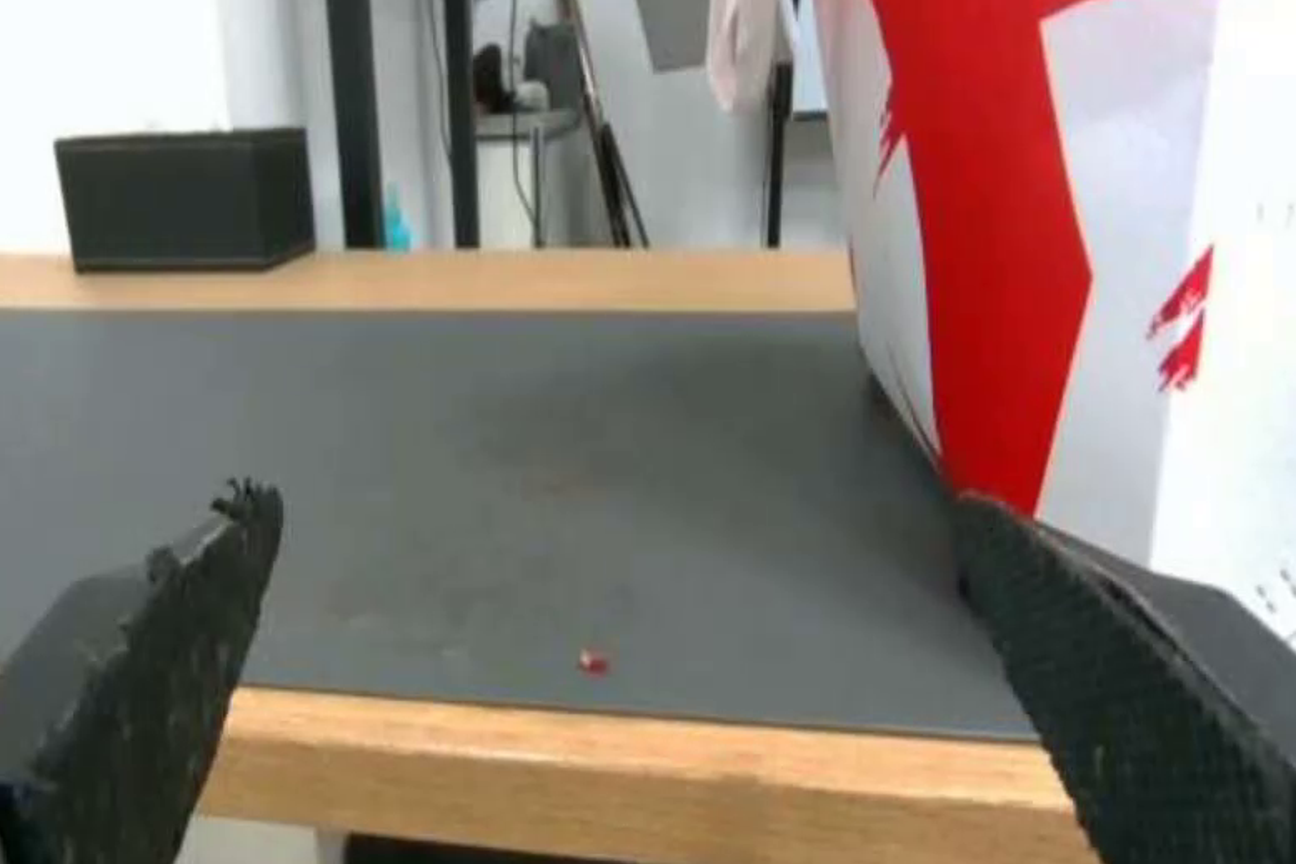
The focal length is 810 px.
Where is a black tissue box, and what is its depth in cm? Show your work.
Location: (195, 200)
Endpoints: (66, 207), (310, 196)
Span in the image = sqrt((310 - 66)^2 + (207 - 196)^2) = 244 px
Actual span: about 22.7 cm
Depth = focal length * actual span / span in the image = 810 * 22.7 / 244 = 75.4 cm
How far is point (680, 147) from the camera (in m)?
2.912
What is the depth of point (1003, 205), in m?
0.210
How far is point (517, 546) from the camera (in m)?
0.312
